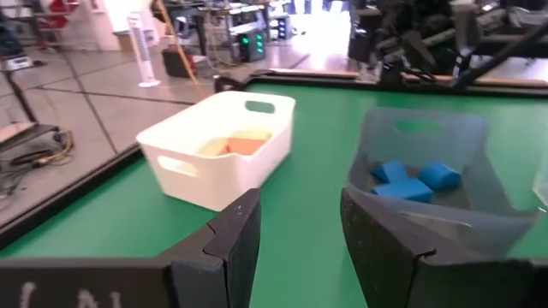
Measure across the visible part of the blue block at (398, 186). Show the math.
Real size: about 5.6 cm
Edges: (381, 184), (432, 192)
Size in the image = sqrt((432 - 381)^2 + (192 - 184)^2) = 52 px
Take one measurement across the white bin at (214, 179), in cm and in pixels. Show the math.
Real size: about 20.3 cm
Edges: (159, 182), (292, 113)
Size in the image = sqrt((292 - 159)^2 + (182 - 113)^2) = 150 px
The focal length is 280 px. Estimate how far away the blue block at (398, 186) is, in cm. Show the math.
Depth = focal length * real size / size in the image = 280 * 5.6 / 52 = 30.2 cm
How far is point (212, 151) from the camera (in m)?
0.425
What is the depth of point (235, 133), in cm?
46.7
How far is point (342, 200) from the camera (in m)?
0.111
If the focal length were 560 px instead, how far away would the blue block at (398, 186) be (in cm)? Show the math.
Depth = focal length * real size / size in the image = 560 * 5.6 / 52 = 60.3 cm
